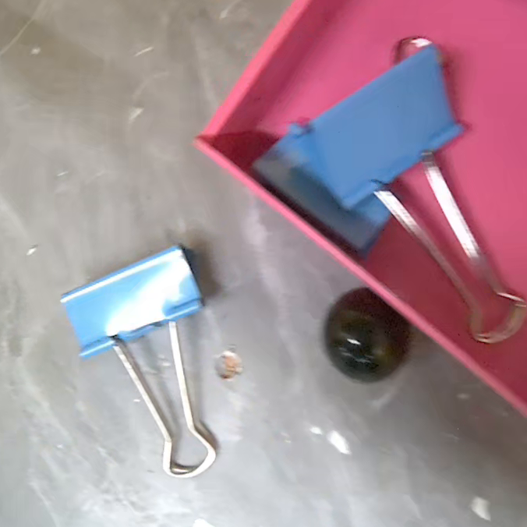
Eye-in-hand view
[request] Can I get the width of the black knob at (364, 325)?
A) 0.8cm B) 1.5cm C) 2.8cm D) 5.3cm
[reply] C) 2.8cm
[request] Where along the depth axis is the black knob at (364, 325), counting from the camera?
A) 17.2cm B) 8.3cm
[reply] A) 17.2cm
